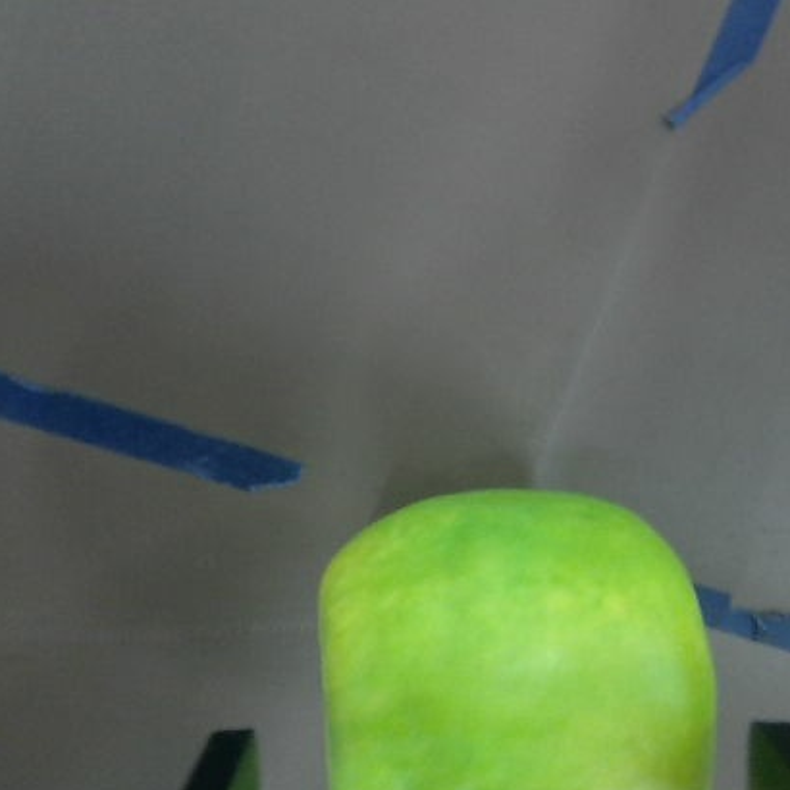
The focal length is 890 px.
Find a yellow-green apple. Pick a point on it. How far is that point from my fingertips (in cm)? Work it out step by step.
Where the fingertips would meet: at (498, 753), depth ≈ 16.0 cm
Yellow-green apple: at (517, 719), depth ≈ 14.6 cm
Ahead = object depth − fingertip depth = 14.6 − 16.0 = -1.4 cm
Right of the fingertips ≈ 0.2 cm
Down from the fingertips ≈ -1.1 cm
Total distance = √(ahead² + right² + down²) = √((-1.4)² + 0.2² + (-1.1)²) = 1.8 cm
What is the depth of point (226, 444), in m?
0.196
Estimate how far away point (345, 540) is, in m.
0.205
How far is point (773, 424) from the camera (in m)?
0.208
